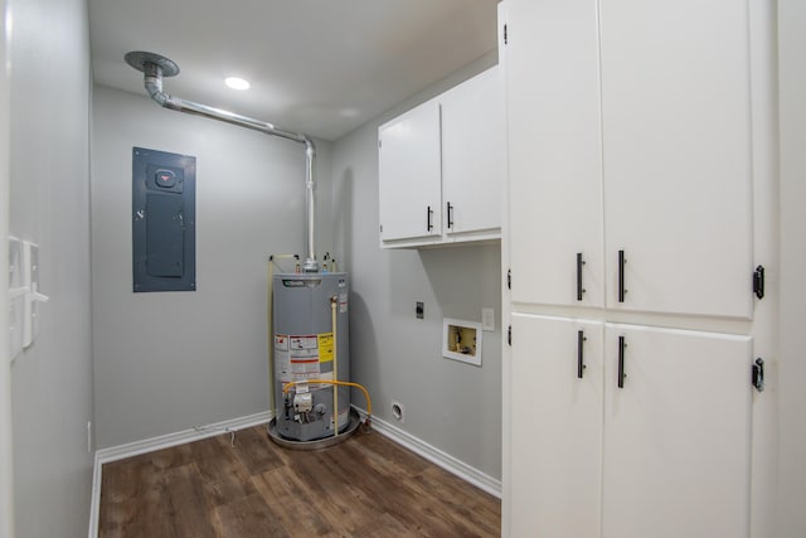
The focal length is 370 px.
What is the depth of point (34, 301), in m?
0.569
